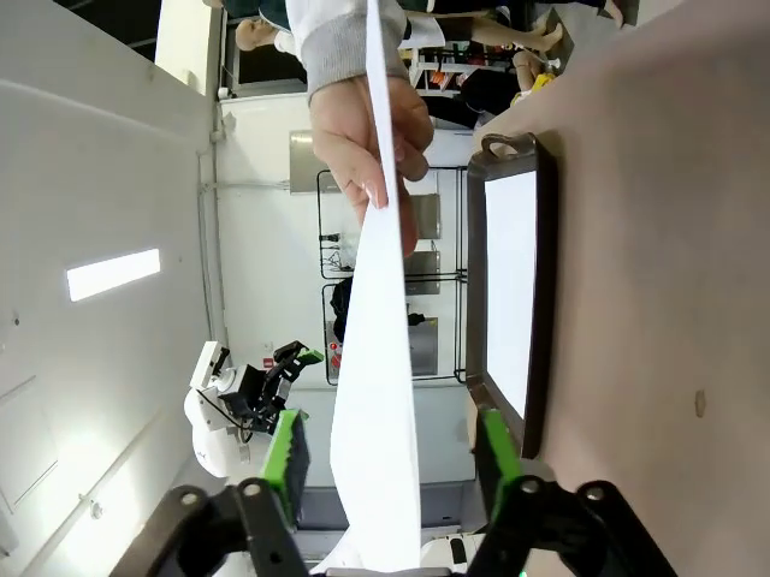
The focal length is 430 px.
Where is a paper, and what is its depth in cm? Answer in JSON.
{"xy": [511, 197], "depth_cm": 52.5}
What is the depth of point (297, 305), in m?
4.410
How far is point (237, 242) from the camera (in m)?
4.269
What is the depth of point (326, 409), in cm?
466.2
